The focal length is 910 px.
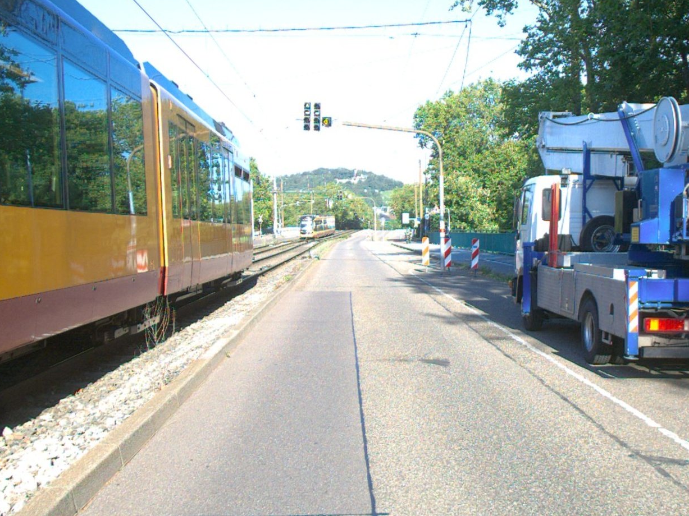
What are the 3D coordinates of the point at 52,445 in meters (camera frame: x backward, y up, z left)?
(-6.19, -1.20, 1.96)

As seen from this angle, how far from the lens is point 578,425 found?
23.7 feet

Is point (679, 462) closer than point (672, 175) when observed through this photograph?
Yes

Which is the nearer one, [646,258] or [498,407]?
[498,407]

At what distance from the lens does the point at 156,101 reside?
12.3 meters

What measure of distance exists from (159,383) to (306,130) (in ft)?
92.5

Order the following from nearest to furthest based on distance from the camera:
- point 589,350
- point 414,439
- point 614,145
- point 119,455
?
point 119,455 → point 414,439 → point 589,350 → point 614,145

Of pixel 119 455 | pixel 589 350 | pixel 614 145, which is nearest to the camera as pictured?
pixel 119 455

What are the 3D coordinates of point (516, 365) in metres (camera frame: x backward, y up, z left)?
(-10.57, -1.20, -2.01)

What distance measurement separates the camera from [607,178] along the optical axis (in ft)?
47.1

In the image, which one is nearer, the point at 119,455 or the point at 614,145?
the point at 119,455

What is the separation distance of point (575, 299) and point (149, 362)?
5.37 meters

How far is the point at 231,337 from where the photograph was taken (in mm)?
11802

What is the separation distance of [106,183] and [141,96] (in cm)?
181

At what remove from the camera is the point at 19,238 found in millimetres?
6859

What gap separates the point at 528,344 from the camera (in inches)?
490

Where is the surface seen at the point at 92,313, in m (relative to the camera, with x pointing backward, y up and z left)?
(-8.85, -0.51, 2.43)

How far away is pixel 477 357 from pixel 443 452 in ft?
16.0

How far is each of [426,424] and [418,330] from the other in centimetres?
682

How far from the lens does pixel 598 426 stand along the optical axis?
7263 millimetres

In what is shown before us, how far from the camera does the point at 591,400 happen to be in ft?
27.4

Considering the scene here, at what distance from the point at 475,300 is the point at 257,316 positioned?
6.64 meters

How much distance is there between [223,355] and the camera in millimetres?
10847
